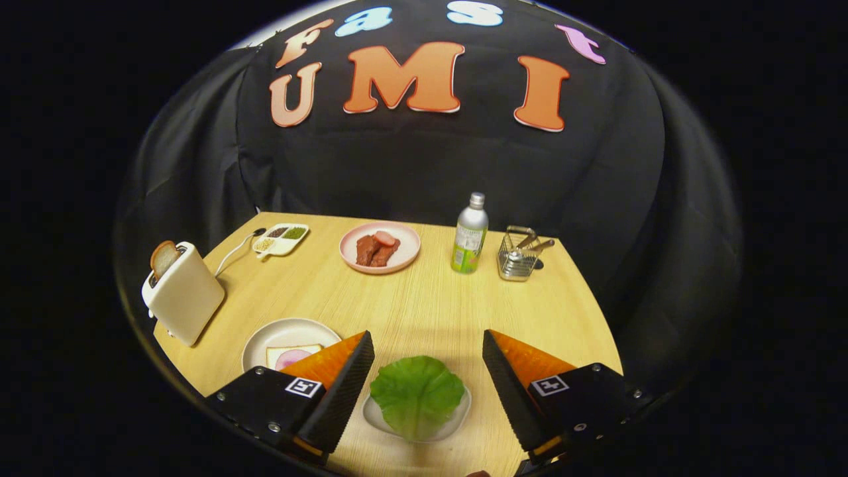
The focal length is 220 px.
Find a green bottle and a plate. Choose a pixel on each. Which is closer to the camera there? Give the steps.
Green bottle: at (472, 222), depth ~ 39.0 cm
Plate: at (401, 232), depth ~ 57.6 cm
Compare the depths: 39.0 < 57.6
Answer: green bottle
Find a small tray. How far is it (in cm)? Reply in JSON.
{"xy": [281, 247], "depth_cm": 47.9}
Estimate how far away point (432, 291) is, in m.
0.415
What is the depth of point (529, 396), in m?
0.060
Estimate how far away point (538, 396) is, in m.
0.056
